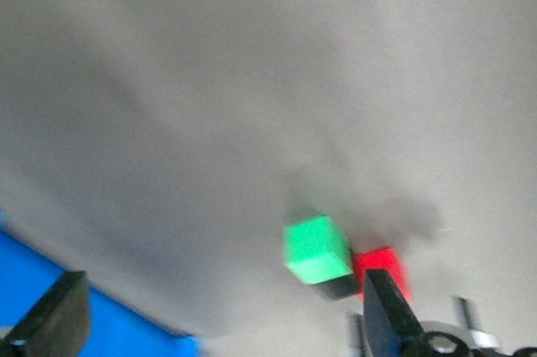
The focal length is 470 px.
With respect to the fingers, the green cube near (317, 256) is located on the right.
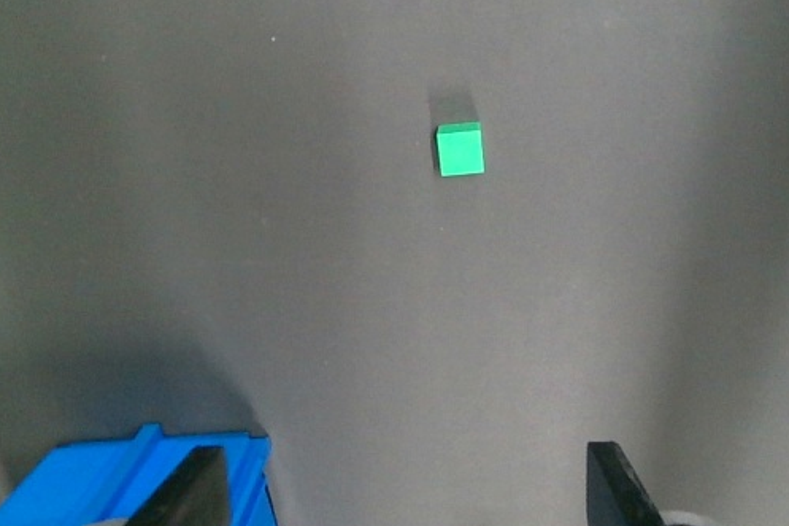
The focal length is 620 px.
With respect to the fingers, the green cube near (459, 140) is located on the right.
